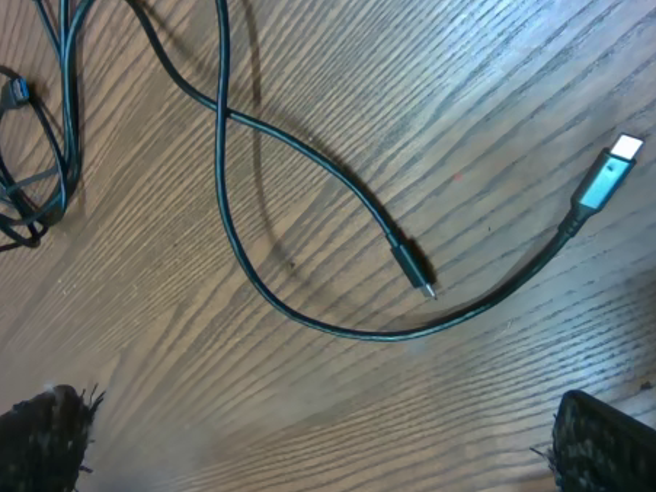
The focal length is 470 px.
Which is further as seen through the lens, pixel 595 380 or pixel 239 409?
pixel 239 409

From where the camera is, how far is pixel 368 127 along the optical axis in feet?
0.697

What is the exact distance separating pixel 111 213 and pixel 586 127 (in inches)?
11.52

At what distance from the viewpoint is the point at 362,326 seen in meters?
0.258

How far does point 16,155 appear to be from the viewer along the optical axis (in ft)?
1.173

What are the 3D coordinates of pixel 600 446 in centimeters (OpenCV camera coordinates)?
(4.6, 3.4, 7.9)

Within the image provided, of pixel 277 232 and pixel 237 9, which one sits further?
pixel 277 232

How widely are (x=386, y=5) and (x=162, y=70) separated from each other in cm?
13.4

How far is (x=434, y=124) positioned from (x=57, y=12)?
0.787ft

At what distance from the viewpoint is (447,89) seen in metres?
0.190

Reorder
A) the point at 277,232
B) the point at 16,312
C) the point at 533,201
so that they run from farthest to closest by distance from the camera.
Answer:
the point at 16,312, the point at 277,232, the point at 533,201

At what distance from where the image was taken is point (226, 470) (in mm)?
384

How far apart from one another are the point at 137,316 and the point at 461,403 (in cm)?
24.6

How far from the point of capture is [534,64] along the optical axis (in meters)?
0.172

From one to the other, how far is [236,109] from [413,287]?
0.128m

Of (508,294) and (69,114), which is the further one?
(69,114)

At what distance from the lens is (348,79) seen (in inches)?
8.21

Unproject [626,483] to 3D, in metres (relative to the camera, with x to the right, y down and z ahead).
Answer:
(0.047, 0.038, 0.075)

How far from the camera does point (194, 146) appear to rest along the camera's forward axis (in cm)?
26.7

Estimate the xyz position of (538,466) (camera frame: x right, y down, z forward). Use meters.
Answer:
(0.106, 0.111, 0.238)

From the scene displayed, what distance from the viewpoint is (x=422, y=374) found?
0.252 metres

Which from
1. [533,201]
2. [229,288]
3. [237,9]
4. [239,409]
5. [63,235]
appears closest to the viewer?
[533,201]

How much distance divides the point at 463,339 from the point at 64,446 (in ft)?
0.610
